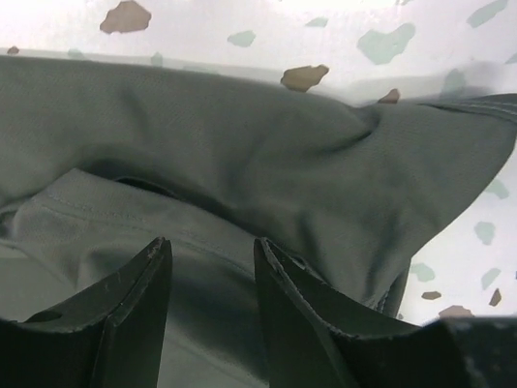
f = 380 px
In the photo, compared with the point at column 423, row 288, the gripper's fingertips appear higher.
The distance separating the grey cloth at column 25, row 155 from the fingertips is 0.10m.
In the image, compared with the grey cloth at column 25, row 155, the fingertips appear lower.
